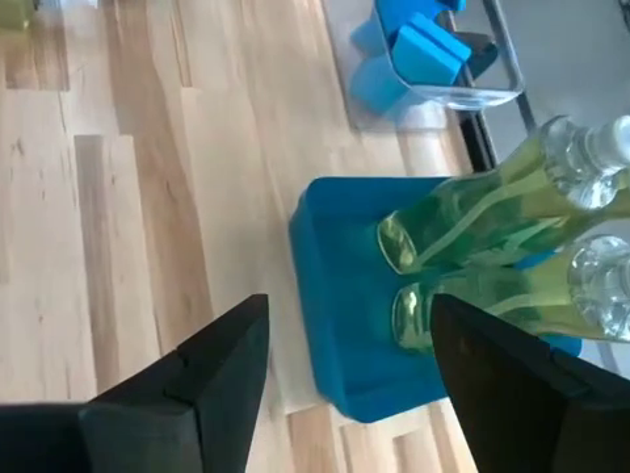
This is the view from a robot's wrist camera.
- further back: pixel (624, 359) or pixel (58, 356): pixel (624, 359)
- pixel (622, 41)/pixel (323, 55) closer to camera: pixel (323, 55)
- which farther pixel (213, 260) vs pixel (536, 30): pixel (536, 30)
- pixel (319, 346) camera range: 0.334 m
